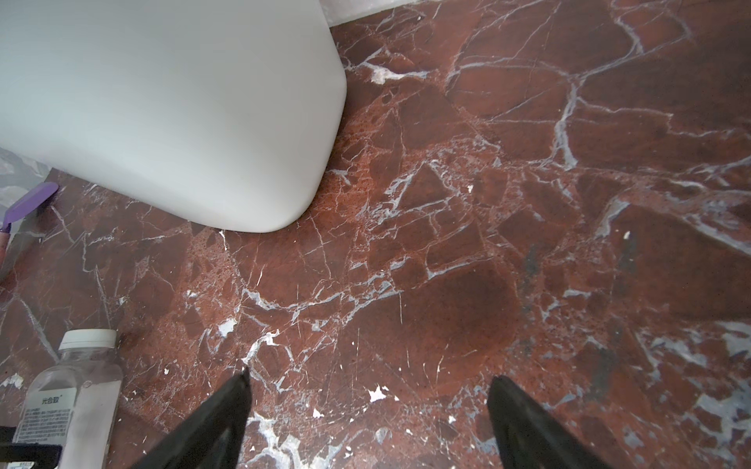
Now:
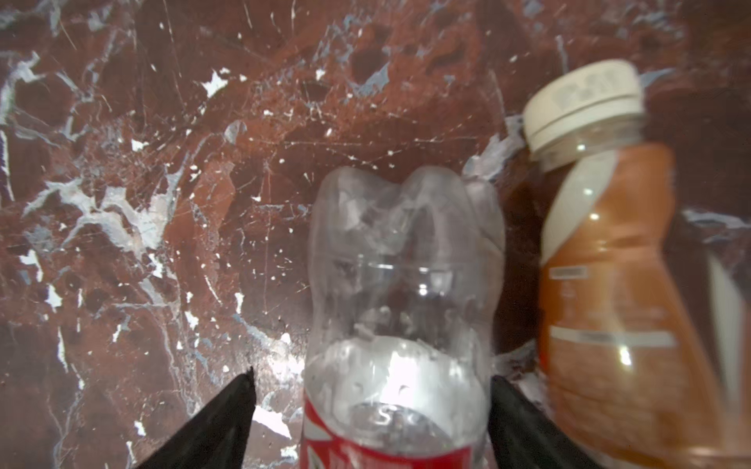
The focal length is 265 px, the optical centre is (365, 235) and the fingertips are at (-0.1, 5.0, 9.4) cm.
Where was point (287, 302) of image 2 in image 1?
out of view
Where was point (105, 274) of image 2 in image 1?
out of view
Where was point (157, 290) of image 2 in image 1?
out of view
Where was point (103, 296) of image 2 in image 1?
out of view
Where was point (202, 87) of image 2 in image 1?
[368, 393]
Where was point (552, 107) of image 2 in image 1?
out of view
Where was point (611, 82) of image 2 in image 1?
out of view
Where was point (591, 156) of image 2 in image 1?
out of view
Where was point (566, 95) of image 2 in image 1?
out of view
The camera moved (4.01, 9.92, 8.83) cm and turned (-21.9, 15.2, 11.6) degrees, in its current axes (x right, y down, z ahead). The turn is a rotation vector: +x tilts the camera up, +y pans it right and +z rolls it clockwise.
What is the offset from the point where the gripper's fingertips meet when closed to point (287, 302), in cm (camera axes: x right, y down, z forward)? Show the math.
Same point in image 1: out of view, so can't triangulate
Depth by eye ≈ 13.1 cm
Right of the camera ≈ -3.9 cm
Down from the camera ≈ 3.1 cm
Offset = (right, down, depth) − fingertips = (-3.9, 3.1, 13.1) − (-0.1, 5.0, 9.4) = (-3.8, -1.9, 3.7) cm
Would closing now pinch that exact spot? no
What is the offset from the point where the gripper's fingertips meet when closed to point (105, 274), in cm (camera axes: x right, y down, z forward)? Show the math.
Same point in image 1: out of view, so can't triangulate
Depth by eye ≈ 14.1 cm
Right of the camera ≈ -13.9 cm
Down from the camera ≈ 1.9 cm
Offset = (right, down, depth) − fingertips = (-13.9, 1.9, 14.1) − (-0.1, 5.0, 9.4) = (-13.8, -3.1, 4.7) cm
Would closing now pinch that exact spot? no
